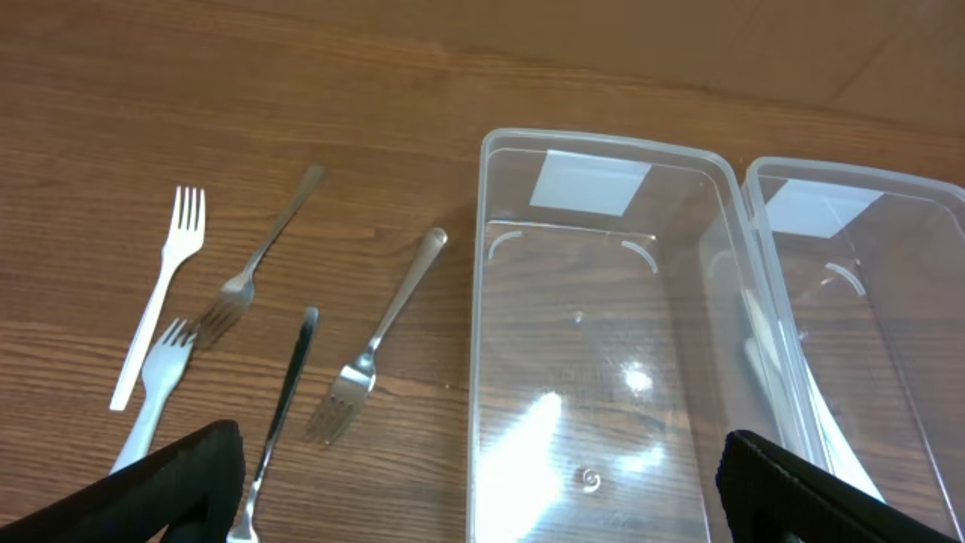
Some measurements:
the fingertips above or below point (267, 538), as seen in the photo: Above.
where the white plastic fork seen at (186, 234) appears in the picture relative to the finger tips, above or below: Above.
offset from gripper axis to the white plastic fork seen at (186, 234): 23.4 centimeters left, then 6.9 centimeters down.
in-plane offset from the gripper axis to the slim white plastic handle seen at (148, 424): 21.6 centimeters left, then 15.3 centimeters down.
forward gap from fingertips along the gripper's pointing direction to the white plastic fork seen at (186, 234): 28.5 centimeters.
